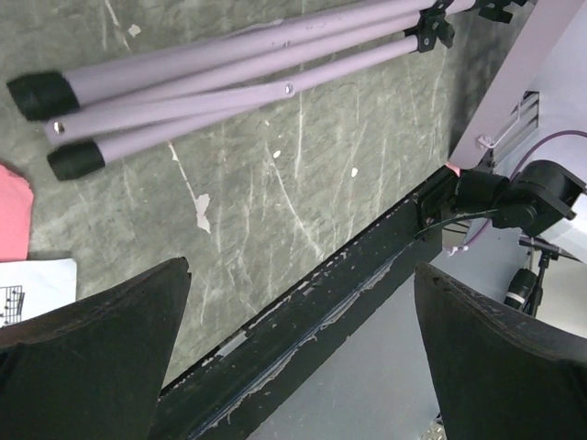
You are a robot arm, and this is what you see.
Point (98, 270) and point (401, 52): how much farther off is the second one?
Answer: 3.4 inches
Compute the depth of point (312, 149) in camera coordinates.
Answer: 14.7 inches
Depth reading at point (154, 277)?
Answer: 4.8 inches
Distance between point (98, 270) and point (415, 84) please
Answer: 14.8 inches
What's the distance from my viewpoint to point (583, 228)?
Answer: 16.9 inches
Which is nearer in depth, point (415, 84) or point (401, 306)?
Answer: Point (415, 84)
